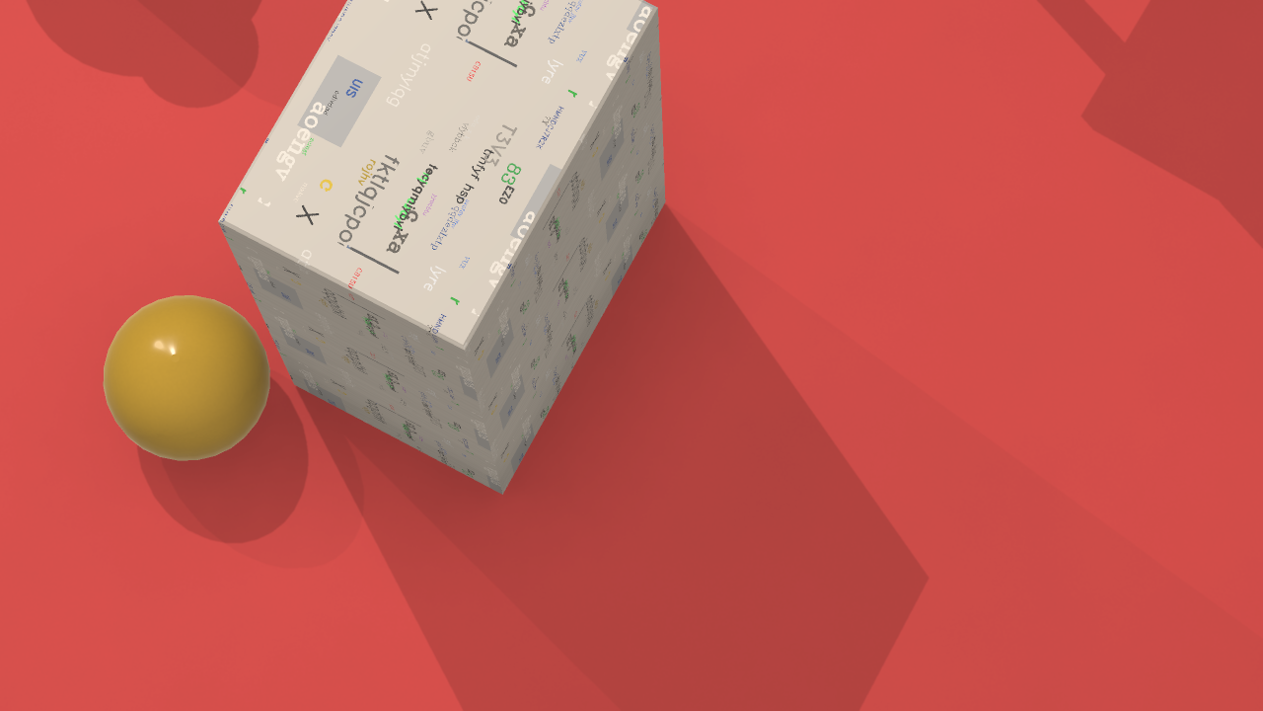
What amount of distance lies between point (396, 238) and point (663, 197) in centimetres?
16.9

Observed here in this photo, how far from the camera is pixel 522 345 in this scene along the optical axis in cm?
87.5

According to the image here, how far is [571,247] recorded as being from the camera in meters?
0.874

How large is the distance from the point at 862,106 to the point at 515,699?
184 millimetres

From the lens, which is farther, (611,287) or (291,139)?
(611,287)

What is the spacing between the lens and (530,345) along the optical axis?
34.88 inches

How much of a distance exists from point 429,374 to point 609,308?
12.4cm

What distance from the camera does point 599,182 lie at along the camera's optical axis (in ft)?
2.840

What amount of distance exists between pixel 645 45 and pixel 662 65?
153 millimetres

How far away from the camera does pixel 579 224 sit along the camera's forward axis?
0.869 m

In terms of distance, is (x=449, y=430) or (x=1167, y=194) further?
(x=1167, y=194)

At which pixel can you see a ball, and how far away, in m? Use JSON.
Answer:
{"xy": [186, 377], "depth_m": 0.926}

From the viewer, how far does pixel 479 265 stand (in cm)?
81.2

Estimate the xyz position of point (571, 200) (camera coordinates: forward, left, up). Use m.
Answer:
(0.843, 0.014, 0.036)

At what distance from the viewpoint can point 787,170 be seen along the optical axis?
0.980m

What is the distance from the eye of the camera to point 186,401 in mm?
927

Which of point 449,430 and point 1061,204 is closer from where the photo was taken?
point 449,430

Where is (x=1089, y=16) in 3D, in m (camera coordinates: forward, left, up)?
(0.989, -0.124, 0.091)
